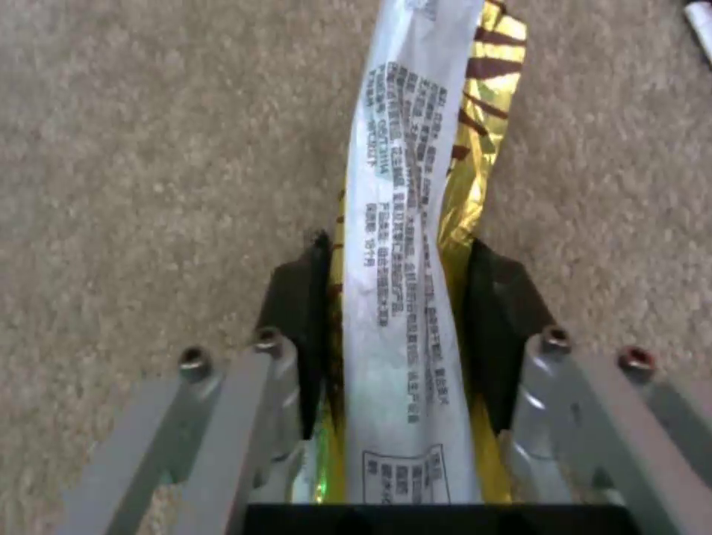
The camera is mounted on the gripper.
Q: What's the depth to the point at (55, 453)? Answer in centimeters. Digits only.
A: 11.7
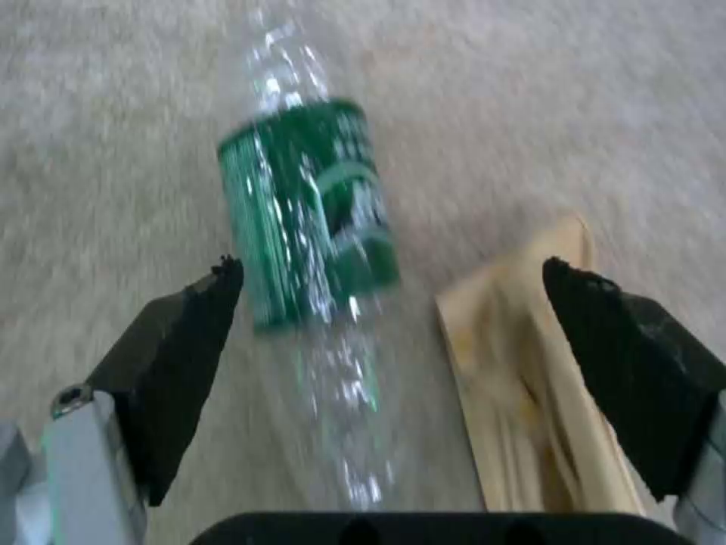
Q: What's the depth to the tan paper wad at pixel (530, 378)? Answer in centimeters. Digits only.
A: 14.4
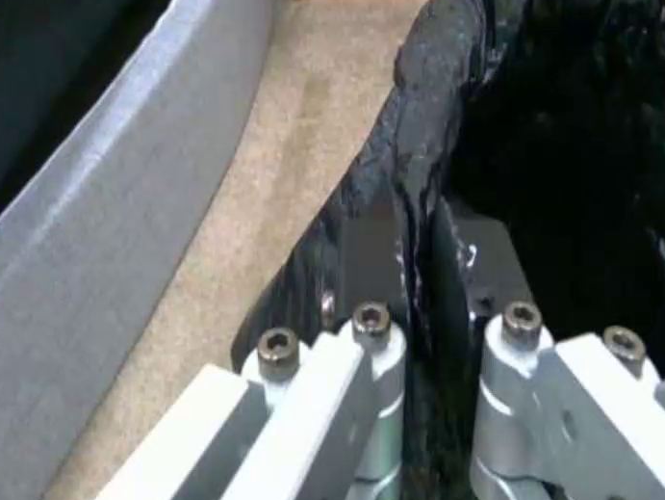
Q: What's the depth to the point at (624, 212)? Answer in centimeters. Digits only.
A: 21.0
